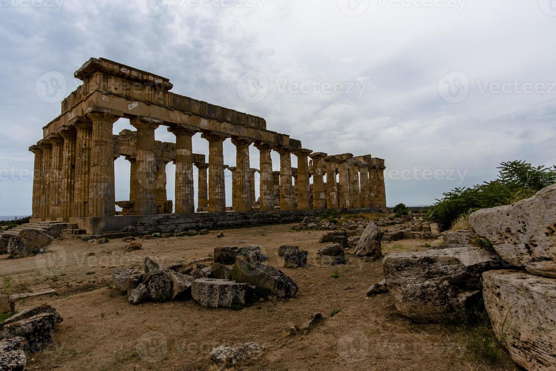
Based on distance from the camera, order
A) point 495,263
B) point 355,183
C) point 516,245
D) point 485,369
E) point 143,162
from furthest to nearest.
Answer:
point 355,183
point 143,162
point 495,263
point 516,245
point 485,369

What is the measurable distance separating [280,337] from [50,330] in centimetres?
300

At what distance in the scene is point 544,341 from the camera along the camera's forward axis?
243cm

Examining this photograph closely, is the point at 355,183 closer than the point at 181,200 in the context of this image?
No

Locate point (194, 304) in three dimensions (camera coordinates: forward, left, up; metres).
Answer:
(5.14, 1.45, -2.08)

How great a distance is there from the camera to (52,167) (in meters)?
20.9

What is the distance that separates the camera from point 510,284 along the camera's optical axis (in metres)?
2.90

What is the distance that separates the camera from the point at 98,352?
11.7 feet

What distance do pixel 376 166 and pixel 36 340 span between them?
38.1 meters

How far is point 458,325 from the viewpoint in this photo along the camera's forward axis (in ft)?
11.4

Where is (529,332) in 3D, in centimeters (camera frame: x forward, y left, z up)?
(259, -220, -129)

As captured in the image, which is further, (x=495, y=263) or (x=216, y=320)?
(x=216, y=320)

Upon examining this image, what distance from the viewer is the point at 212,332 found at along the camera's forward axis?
13.4ft

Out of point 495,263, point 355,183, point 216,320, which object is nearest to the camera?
point 495,263

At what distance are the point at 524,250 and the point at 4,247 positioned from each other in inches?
589

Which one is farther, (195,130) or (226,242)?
(195,130)

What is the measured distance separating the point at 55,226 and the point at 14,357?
52.1 feet

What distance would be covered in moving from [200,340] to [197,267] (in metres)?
3.01

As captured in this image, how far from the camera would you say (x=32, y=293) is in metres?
5.79

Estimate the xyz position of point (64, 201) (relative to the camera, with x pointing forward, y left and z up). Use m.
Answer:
(19.12, 13.84, -1.07)

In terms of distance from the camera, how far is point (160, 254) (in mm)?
9773

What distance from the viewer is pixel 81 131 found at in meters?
17.6

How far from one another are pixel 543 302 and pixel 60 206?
23.6 m
